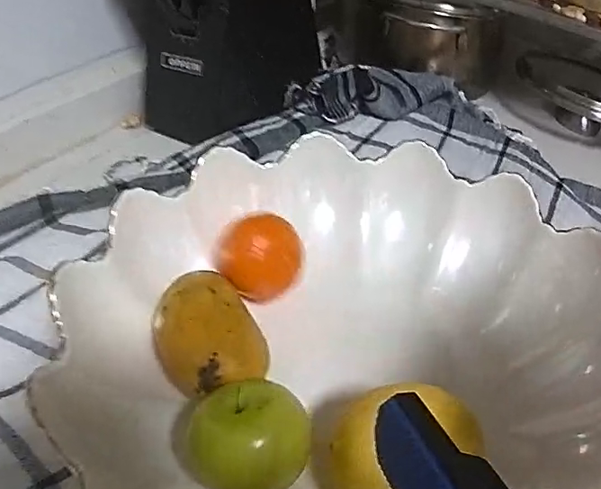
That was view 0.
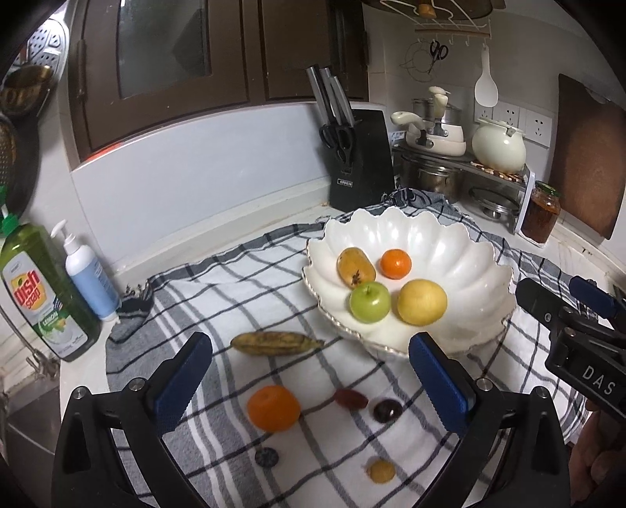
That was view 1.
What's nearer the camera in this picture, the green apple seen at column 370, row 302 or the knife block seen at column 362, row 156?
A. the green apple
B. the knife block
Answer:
A. the green apple
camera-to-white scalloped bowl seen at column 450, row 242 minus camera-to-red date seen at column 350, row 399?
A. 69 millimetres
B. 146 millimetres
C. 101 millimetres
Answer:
B. 146 millimetres
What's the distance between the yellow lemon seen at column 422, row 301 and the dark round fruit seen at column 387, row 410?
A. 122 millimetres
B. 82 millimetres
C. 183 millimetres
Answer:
A. 122 millimetres
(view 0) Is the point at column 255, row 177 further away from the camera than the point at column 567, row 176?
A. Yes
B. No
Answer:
B. No
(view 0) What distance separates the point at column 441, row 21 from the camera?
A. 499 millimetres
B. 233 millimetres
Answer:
A. 499 millimetres
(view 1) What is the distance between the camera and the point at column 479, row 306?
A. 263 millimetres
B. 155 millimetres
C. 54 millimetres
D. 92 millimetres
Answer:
A. 263 millimetres
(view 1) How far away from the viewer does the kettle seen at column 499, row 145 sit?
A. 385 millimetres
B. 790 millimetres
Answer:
A. 385 millimetres
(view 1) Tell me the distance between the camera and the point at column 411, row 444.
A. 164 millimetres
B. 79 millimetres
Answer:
A. 164 millimetres
